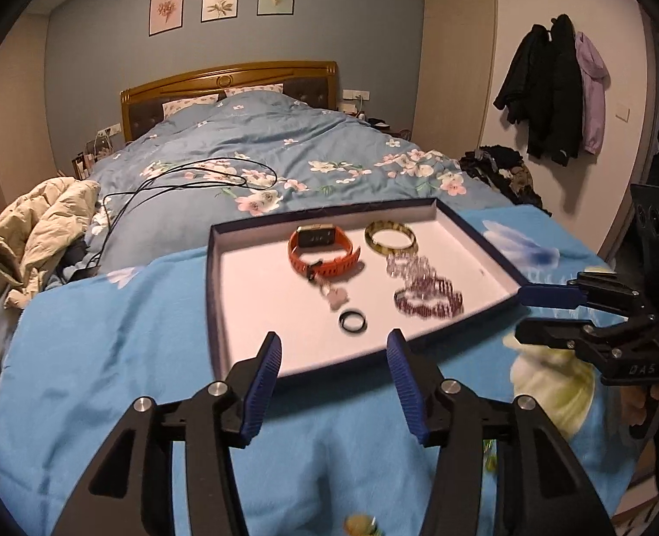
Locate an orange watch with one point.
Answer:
(324, 252)

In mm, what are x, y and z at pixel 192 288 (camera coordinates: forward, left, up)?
(241, 137, -20)

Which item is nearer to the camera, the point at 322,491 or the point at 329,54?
the point at 322,491

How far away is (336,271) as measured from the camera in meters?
0.254

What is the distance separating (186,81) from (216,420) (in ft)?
7.593

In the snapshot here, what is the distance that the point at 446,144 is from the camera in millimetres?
1995

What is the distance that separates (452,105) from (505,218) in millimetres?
2008

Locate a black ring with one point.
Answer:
(353,322)

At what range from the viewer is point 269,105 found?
1.476 metres

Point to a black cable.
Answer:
[194, 178]

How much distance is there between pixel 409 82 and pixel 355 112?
2.186 ft

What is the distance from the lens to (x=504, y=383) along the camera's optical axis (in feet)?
0.561

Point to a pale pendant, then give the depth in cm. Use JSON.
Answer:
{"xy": [336, 298], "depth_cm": 23.2}

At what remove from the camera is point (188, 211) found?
44.7cm

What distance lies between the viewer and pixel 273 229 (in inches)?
11.52

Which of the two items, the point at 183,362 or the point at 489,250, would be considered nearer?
the point at 183,362

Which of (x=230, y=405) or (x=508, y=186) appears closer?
(x=230, y=405)

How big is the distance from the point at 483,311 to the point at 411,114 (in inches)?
106.04

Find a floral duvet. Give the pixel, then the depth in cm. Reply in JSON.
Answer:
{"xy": [289, 143], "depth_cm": 102.3}

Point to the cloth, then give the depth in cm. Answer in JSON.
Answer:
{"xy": [116, 335], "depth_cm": 18.2}

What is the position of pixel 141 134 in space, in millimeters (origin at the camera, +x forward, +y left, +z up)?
(1541, 1508, 1068)

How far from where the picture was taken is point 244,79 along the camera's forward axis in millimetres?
1617

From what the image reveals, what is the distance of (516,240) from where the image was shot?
340 millimetres
